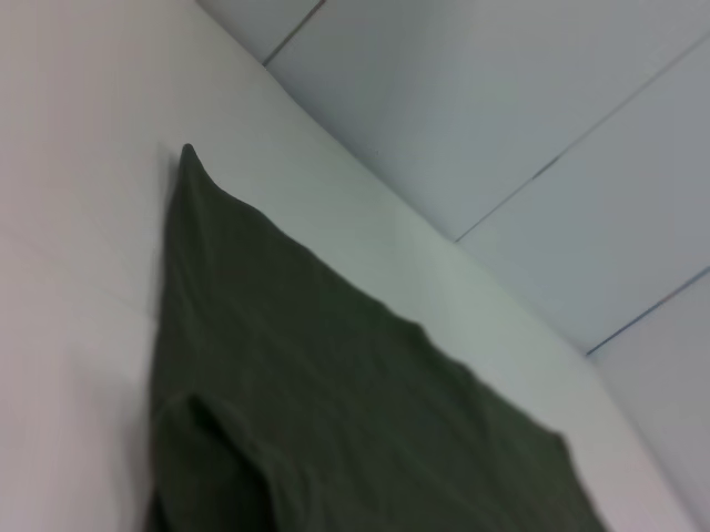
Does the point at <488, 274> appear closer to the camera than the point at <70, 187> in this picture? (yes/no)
No.
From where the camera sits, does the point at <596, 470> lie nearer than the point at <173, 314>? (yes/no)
No.
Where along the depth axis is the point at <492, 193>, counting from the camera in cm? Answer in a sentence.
It's about 98.1cm away.
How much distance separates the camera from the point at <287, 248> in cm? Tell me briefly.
Looks like 53.0cm.
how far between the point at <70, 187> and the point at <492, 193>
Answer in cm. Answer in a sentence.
That's roughly 71.2cm.
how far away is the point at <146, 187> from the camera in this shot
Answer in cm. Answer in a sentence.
The depth is 43.4cm.
